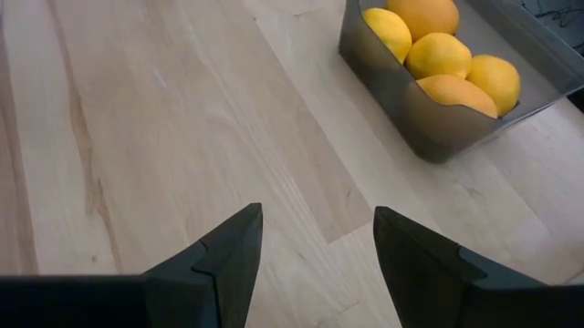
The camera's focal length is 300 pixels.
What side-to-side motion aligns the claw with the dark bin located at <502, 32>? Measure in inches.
10.1 inches right, more or less.
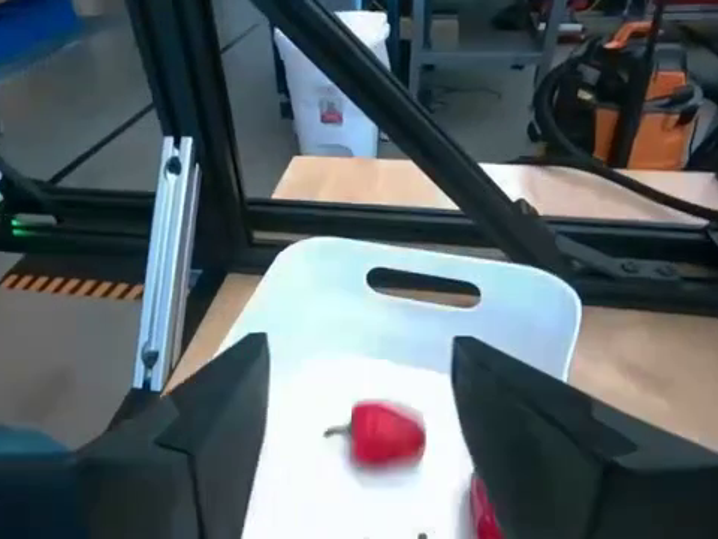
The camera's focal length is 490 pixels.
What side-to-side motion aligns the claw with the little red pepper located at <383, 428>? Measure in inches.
0.8 inches right, more or less.
